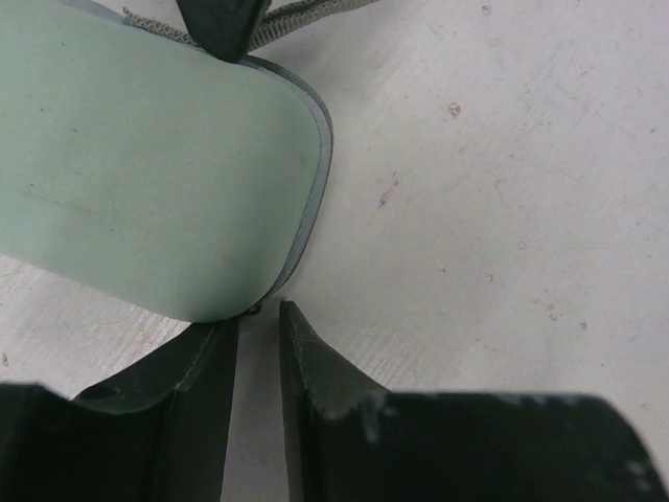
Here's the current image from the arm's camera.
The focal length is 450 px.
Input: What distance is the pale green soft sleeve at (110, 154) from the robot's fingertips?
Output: About 66 millimetres.
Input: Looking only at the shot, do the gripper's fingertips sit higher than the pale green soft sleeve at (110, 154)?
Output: No.
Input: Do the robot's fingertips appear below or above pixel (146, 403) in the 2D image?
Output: Above.
